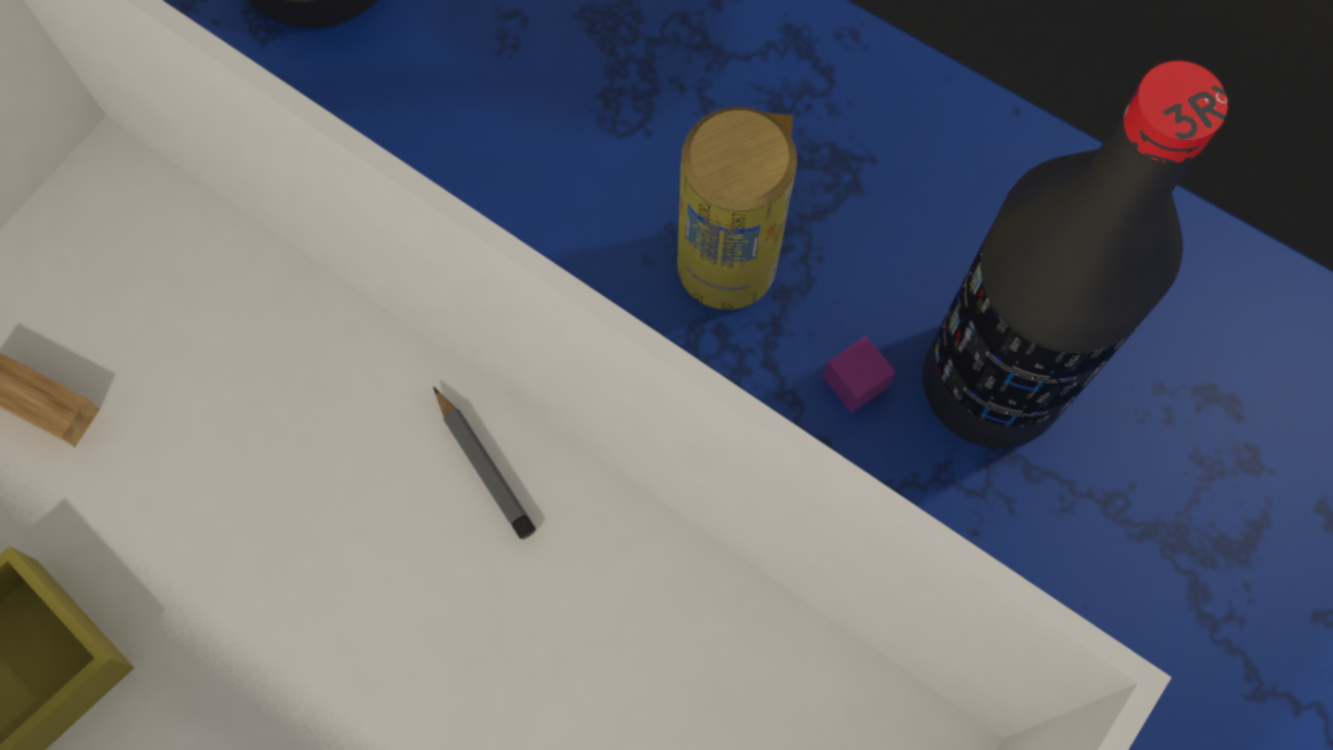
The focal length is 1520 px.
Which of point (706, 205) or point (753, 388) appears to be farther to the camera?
point (753, 388)

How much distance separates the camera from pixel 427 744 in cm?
73.5

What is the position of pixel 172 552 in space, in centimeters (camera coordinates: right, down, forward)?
(-24.9, 9.0, 76.4)

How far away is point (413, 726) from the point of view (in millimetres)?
738

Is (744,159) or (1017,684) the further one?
(744,159)

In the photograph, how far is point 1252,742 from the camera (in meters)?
0.74

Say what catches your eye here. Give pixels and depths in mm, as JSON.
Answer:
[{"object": "can", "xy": [733, 206], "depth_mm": 686}, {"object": "cube", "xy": [859, 374], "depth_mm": 774}]

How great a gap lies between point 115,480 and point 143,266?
0.12 metres

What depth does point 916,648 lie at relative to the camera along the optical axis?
695mm

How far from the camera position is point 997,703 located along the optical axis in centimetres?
68.7

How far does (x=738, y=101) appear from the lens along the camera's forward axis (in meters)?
0.85

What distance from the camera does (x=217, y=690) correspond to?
0.74 meters

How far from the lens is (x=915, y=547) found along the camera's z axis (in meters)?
0.56

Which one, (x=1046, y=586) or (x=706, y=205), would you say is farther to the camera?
(x=1046, y=586)

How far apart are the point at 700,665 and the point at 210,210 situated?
360 millimetres

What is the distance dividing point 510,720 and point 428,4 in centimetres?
40.8

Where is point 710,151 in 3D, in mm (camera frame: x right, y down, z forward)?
(20, -102, 692)

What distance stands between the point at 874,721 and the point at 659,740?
0.346 ft
